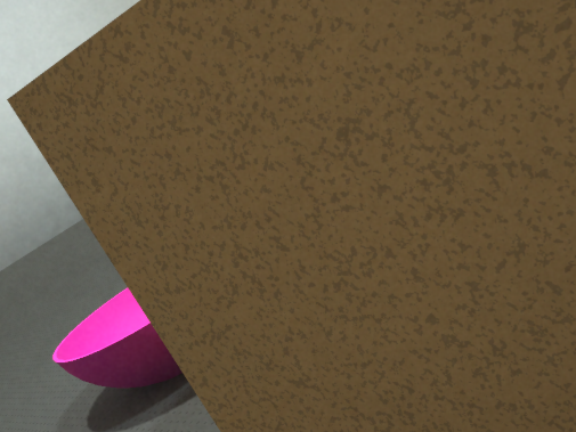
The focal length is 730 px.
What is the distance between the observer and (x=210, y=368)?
14.12 inches

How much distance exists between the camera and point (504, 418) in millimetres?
280

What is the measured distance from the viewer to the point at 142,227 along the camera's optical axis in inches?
13.19

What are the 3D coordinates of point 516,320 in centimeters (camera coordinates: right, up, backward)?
(8.0, -3.7, -25.6)

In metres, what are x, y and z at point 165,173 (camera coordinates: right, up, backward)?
(-0.051, 0.018, -0.311)

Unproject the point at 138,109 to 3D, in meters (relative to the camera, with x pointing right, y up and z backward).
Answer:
(-0.061, 0.043, -0.301)

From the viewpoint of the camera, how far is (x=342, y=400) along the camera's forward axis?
32.2cm

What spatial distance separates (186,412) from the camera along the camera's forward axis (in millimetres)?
508

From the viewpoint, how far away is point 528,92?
0.706 feet

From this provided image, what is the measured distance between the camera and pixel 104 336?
25.99 inches

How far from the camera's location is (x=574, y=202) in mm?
224

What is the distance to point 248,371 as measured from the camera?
34.5cm
